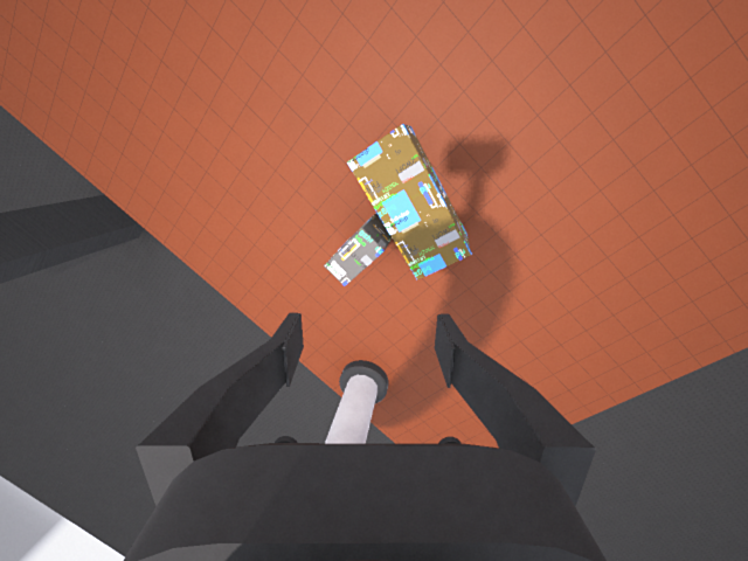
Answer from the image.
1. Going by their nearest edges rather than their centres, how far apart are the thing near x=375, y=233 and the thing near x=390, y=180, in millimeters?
12
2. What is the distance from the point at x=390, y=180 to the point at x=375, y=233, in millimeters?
66
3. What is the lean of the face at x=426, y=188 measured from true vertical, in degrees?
90
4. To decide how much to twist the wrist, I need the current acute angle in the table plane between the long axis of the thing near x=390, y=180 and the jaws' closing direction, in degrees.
57
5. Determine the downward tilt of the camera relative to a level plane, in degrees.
63
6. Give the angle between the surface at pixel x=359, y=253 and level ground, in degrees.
0
